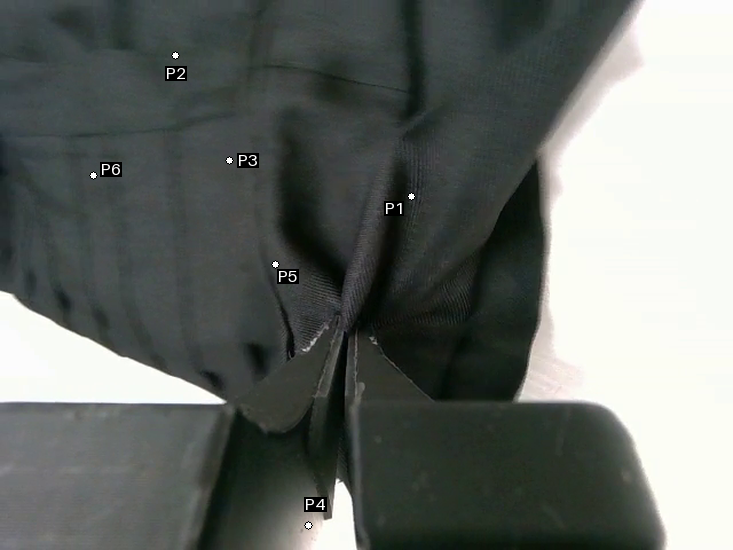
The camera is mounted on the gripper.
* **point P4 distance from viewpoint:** 0.08 meters
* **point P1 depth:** 0.14 meters
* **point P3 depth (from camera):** 0.21 meters
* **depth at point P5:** 0.18 meters
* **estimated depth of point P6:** 0.26 meters
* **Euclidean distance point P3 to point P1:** 0.10 meters
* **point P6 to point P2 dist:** 0.09 meters
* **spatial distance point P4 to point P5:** 0.12 meters
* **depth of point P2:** 0.21 meters
